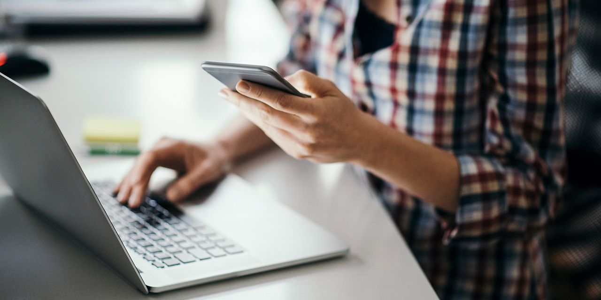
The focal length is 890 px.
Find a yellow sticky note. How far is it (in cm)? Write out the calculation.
Location: (111, 130)
Opposite edges: (83, 129), (139, 131)
Size in the image = √((139 - 83)² + (131 - 129)²) = 56 px
Physical size ≈ 8.6 cm
Distance = focal length × physical size / size in the image = 890 × 8.6 / 56 = 136.7 cm
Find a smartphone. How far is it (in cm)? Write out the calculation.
Location: (250, 75)
Opposite edges: (201, 64), (310, 96)
Size in the image = √((310 - 201)² + (96 - 64)²) = 114 px
Physical size ≈ 12.7 cm
Distance = focal length × physical size / size in the image = 890 × 12.7 / 114 = 99.1 cm
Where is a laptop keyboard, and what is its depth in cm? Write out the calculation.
Location: (163, 231)
Opposite edges: (92, 186), (242, 252)
Size in the image = √((242 - 92)² + (252 - 186)²) = 164 px
Physical size ≈ 19.7 cm
Distance = focal length × physical size / size in the image = 890 × 19.7 / 164 = 106.9 cm
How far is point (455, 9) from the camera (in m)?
1.254
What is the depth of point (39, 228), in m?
1.085
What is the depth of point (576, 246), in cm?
144.2
